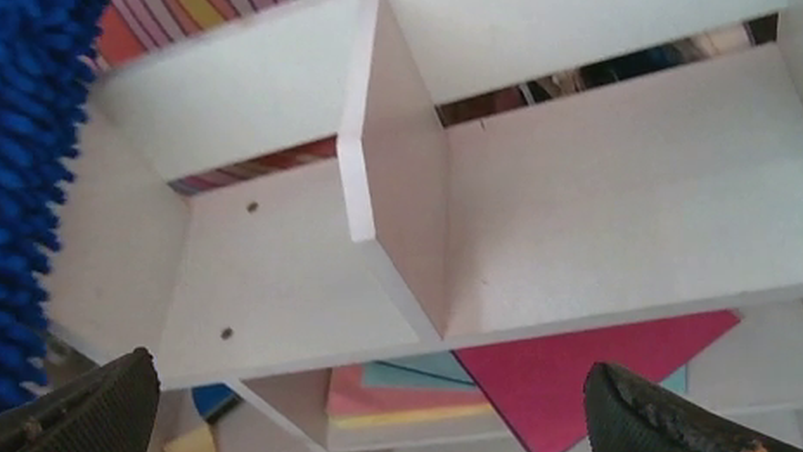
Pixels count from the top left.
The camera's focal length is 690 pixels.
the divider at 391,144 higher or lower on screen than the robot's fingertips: higher
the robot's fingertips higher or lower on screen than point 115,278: lower
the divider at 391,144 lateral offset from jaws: 0.006 meters right
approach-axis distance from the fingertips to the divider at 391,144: 0.164 meters
